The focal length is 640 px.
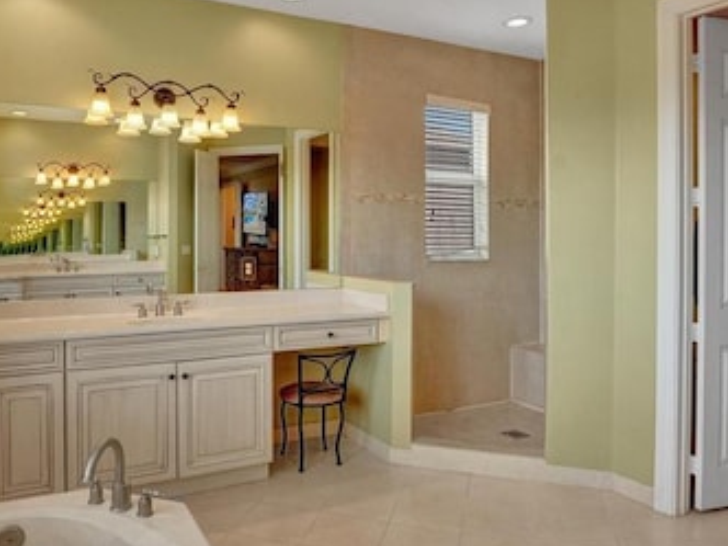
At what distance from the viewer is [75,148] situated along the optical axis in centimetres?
317

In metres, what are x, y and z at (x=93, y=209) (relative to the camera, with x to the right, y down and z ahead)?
(-1.43, -0.34, 3.25)

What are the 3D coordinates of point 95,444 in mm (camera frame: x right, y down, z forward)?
(-1204, 757, 2836)

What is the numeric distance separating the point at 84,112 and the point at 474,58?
266 centimetres

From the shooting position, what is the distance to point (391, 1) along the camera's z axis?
3.49 m

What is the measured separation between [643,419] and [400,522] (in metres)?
1.26

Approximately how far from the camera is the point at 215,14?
3430 mm

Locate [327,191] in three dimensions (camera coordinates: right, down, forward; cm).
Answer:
(-23, -50, 390)

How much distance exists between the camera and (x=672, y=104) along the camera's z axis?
2992mm

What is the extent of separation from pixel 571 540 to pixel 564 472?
63cm

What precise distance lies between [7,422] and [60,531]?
0.99 m

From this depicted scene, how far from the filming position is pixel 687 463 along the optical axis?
3.16 meters

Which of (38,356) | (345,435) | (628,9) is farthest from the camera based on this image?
(345,435)

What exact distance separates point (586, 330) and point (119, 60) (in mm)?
2776

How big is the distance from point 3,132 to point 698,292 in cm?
336

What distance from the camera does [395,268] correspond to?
4.20 m

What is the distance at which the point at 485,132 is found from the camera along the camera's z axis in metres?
4.56

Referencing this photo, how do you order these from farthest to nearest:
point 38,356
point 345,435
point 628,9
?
point 345,435
point 628,9
point 38,356

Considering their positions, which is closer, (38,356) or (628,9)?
(38,356)

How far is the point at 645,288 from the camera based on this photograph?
320 centimetres

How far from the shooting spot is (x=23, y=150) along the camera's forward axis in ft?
9.98

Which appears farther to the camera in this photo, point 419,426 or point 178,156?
point 419,426

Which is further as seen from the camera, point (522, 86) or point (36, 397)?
point (522, 86)
